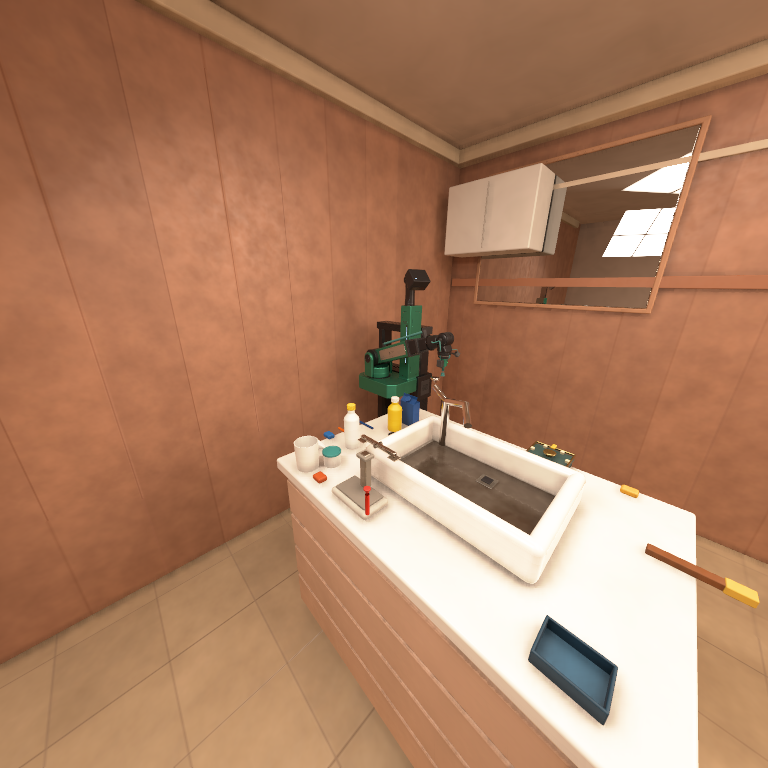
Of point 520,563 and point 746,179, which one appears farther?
point 746,179

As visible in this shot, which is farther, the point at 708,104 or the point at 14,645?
the point at 708,104

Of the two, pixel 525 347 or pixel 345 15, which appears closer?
pixel 345 15

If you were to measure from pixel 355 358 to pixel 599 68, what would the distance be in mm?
2081

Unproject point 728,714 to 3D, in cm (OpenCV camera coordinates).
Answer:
(132.7, 127.3, 109.4)

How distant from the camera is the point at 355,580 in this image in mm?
912

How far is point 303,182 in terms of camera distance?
159.8 cm

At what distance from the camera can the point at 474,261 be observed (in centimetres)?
256.6

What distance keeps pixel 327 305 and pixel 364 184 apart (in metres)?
0.827

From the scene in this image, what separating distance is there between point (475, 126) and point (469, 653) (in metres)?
2.811

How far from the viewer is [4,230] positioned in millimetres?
961

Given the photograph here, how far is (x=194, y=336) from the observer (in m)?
1.413

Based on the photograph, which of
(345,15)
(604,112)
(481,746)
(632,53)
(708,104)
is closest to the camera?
(481,746)

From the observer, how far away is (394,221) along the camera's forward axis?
211.6 cm

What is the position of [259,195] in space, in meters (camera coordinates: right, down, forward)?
(-0.641, -0.970, 1.462)

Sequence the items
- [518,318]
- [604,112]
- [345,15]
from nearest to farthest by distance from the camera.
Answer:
[345,15] < [604,112] < [518,318]

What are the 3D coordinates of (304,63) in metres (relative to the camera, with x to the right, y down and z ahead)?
(-0.396, -1.597, 1.416)

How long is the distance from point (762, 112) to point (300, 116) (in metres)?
2.289

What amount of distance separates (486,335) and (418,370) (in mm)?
1116

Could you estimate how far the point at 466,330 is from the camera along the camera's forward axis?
109.21 inches

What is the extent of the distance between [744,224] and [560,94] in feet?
4.028

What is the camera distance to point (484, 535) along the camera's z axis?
2.406 ft

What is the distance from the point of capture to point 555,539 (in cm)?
71.6
